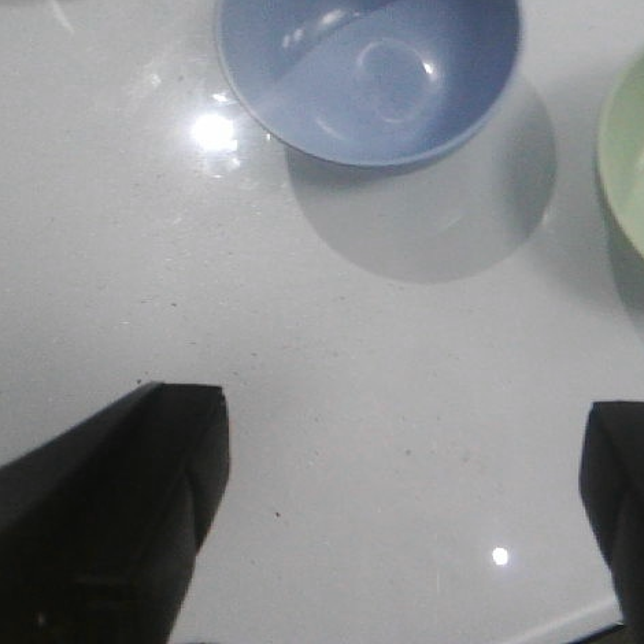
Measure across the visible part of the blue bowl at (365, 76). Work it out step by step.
Actual span ≈ 12.2 cm
Edges: (228, 76), (509, 76)
Span in the image = 509 - 228 = 281 px
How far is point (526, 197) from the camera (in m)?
0.338
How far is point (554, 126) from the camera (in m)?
0.348
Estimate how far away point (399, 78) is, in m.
0.353
